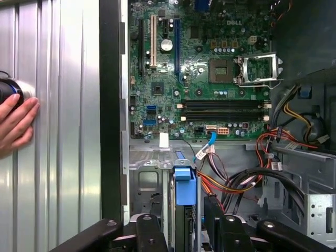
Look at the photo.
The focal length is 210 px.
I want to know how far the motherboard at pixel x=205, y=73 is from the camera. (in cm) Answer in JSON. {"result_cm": 37.0}
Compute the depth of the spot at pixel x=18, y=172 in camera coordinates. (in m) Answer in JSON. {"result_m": 0.383}
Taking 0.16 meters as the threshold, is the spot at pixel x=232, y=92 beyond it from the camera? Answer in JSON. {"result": true}
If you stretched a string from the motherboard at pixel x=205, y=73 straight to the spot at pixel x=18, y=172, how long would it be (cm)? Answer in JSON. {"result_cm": 38.9}
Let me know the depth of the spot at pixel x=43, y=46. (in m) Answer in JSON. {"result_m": 0.380}
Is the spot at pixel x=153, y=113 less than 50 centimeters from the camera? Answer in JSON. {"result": true}
